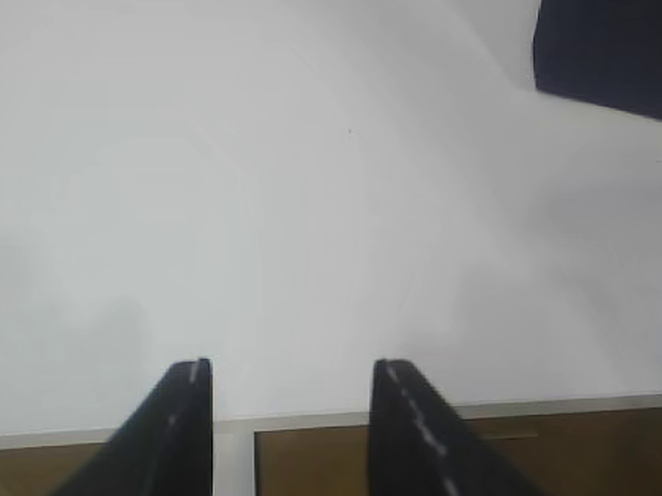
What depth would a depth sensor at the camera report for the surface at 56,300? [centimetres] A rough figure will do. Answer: 38
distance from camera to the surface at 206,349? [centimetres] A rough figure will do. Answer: 36
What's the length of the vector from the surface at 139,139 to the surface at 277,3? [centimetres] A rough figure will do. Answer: 15
